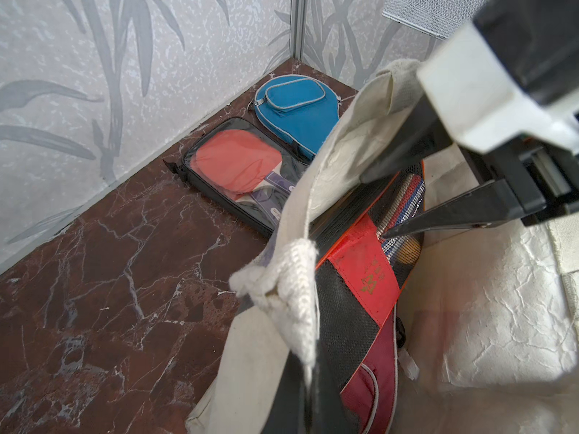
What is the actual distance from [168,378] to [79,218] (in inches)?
11.75

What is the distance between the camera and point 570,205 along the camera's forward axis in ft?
0.35

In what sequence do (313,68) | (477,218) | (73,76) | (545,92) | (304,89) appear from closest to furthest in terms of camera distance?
(545,92) → (477,218) → (73,76) → (304,89) → (313,68)

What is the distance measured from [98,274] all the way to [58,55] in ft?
0.96

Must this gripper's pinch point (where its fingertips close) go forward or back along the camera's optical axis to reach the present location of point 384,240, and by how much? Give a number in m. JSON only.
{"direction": "forward", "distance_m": 0.135}

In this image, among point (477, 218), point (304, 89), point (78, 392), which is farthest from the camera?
point (304, 89)

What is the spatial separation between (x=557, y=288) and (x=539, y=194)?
147 mm

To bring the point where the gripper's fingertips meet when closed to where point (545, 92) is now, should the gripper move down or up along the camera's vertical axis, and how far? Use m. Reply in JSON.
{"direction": "up", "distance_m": 0.079}

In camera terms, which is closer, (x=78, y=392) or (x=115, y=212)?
(x=78, y=392)

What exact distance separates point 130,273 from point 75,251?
98 mm

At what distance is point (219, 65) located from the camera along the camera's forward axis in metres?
0.58

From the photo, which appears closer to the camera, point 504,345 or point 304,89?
point 504,345

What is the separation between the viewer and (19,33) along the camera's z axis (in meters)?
0.32

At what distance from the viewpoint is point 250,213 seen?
43.8cm

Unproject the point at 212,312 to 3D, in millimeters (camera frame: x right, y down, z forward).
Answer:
(-114, 134, 377)

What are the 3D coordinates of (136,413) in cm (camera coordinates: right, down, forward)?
(-18.7, 22.8, 31.7)

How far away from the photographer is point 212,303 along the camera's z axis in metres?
0.38

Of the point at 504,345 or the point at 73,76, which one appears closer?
the point at 504,345

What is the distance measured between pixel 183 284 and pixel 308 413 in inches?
14.74

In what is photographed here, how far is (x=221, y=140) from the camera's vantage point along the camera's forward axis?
1.677 ft

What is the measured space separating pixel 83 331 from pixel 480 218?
47.7 centimetres

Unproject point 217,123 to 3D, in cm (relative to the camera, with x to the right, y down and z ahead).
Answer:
(-16.4, -20.3, 57.7)

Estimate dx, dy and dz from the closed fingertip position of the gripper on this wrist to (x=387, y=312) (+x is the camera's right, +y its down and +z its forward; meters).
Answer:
(0.091, 0.040, 0.142)

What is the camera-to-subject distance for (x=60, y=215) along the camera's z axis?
44.8 centimetres

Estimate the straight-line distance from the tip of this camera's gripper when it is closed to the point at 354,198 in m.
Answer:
0.13

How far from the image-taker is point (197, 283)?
39.7 cm

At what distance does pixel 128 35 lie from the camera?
1.332 feet
